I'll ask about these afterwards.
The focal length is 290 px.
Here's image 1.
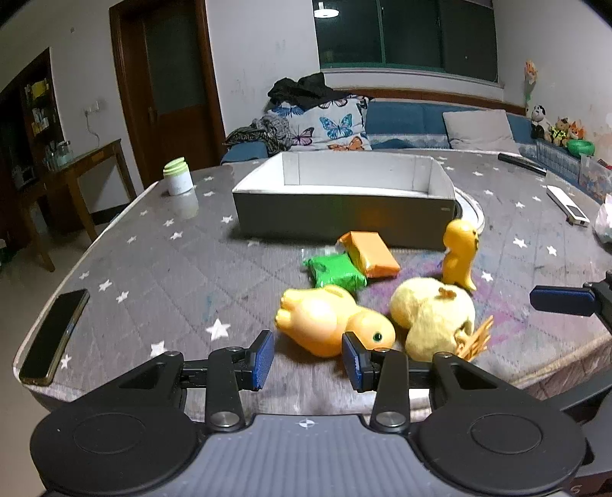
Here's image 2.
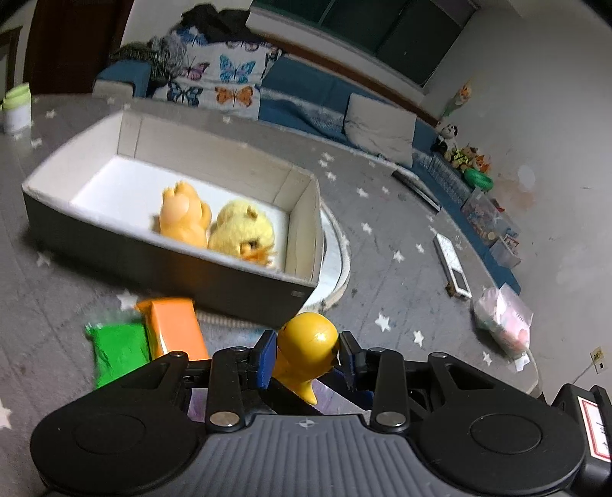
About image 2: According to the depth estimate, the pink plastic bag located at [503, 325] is 15.0in from the camera.
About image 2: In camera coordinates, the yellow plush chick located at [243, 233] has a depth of 10.0in.
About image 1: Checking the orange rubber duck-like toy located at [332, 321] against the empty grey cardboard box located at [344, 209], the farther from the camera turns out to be the empty grey cardboard box.
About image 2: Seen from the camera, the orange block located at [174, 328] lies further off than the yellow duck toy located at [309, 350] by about 1.7in.
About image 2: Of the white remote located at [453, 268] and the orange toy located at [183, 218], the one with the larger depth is the white remote.
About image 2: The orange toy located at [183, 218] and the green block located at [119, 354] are 5.3in apart.
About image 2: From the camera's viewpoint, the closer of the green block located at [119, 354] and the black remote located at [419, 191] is the green block.
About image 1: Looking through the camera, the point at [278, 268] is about 13.2in away.
